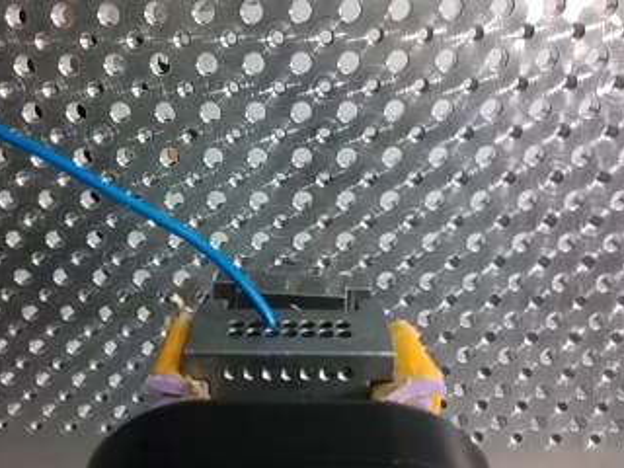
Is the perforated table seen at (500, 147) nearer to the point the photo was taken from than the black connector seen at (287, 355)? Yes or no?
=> No
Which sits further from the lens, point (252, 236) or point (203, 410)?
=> Point (252, 236)
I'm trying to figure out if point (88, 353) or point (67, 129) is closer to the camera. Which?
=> Point (67, 129)
